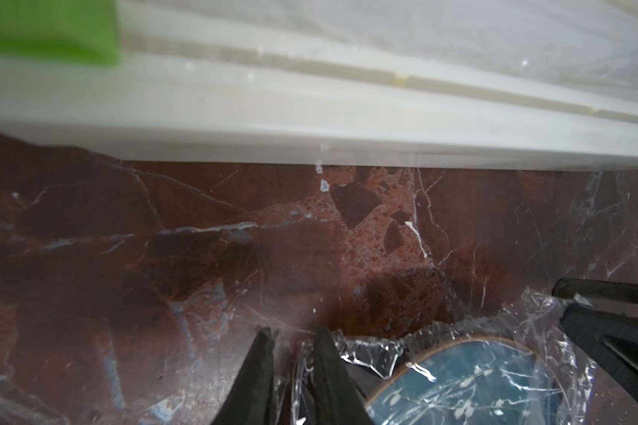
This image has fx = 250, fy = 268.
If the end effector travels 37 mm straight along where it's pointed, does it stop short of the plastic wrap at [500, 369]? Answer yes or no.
No
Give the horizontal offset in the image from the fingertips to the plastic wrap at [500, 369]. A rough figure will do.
Right by 110 mm
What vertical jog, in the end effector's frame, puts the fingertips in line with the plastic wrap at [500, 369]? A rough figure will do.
Down by 50 mm
